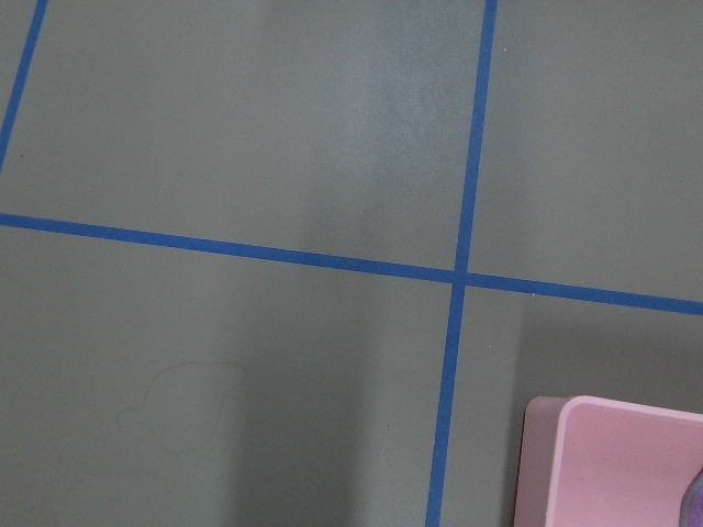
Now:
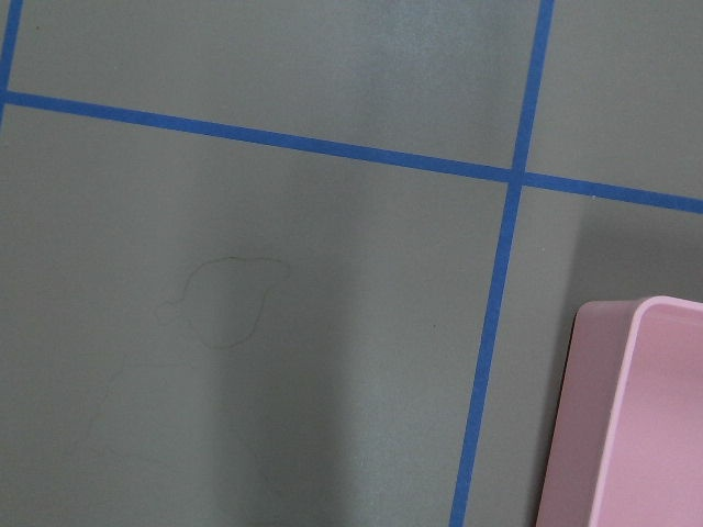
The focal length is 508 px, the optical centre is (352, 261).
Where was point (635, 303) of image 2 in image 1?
[563, 402]
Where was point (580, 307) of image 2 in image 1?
[528, 403]
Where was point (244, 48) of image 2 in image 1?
[207, 169]
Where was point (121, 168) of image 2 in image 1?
[90, 280]
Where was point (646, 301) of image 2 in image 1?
[571, 401]
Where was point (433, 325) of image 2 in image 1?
[387, 424]
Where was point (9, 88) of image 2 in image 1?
out of view
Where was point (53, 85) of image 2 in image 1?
[32, 205]
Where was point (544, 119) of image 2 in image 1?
[481, 223]
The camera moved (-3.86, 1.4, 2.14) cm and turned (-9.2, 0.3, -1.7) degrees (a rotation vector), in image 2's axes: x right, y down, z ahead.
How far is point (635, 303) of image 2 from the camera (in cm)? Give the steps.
In image 1: (563, 402)
Lens distortion: small
Without the rotation = (563, 402) rotated by (9.2, -0.3, 1.7) degrees = (550, 323)
Disparity in x = 550 - 635 = -85 px
Pixels from centre = 550 - 352 = 198 px
Depth = (focal length * move right - pixels from centre * move ahead) / disparity = (508 * (-3.86) - 198 * 2.14) / (-85) = (-1960.88 - 423.72) / (-85) = -2384.6 / (-85) = 28.1 cm
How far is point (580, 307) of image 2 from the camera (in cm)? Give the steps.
In image 1: (528, 403)
Lens distortion: small
Without the rotation = (528, 403) rotated by (9.2, -0.3, 1.7) degrees = (517, 323)
Disparity in x = 517 - 580 = -63 px
Pixels from centre = 517 - 352 = 165 px
Depth = (focal length * move right - pixels from centre * move ahead) / disparity = (508 * (-3.86) - 165 * 2.14) / (-63) = (-1960.88 - 353.1) / (-63) = -2313.98 / (-63) = 36.7 cm
